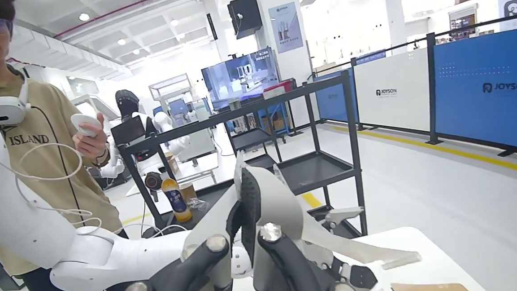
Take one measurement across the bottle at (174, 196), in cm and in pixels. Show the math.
True size ~ 17.1 cm
Edge pixels: (166, 179), (186, 220)
Size in pixels = sqrt((186 - 166)**2 + (220 - 179)**2) = 46 px
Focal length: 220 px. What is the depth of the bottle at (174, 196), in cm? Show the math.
Distance = focal length * true size / size in pixels = 220 * 17.1 / 46 = 81.8 cm
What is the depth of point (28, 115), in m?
0.556
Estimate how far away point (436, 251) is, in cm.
56.1
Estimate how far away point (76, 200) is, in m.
0.630
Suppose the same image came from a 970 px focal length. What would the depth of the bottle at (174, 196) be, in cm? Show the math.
Distance = focal length * true size / size in pixels = 970 * 17.1 / 46 = 360.6 cm
